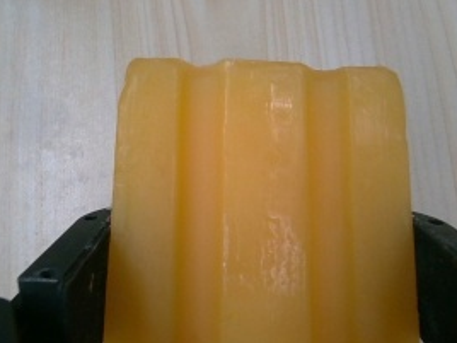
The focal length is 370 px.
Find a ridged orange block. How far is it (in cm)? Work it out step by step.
Pixel: (261, 282)
Edge pixels: (113, 232), (411, 232)
Size in pixels = 411 - 113 = 298 px
Actual size ≈ 6.5 cm
Depth = focal length * actual size / size in pixels = 370 * 6.5 / 298 = 8.1 cm
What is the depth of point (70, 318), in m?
0.066
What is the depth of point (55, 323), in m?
0.065
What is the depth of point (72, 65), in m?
0.184
